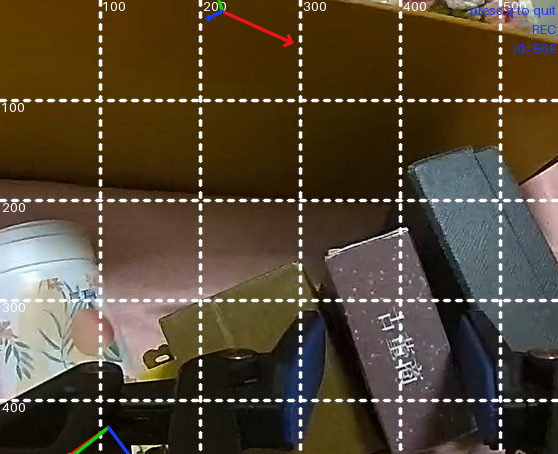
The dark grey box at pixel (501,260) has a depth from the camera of 16.8 centimeters.
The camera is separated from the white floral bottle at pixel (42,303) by 19.0 centimeters.
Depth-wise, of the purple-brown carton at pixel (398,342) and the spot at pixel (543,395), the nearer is the spot at pixel (543,395).
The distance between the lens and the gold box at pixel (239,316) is 16.0 centimeters.
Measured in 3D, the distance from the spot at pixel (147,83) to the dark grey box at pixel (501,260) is 11.0 centimeters.
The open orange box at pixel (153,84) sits 17.6 centimeters from the camera.
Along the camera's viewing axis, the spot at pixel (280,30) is 15.8 centimeters out.
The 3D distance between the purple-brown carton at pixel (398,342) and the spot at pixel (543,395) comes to 6.1 centimeters.
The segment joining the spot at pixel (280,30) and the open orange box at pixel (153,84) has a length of 4.1 centimeters.
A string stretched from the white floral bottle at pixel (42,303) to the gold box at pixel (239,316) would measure 7.1 centimeters.
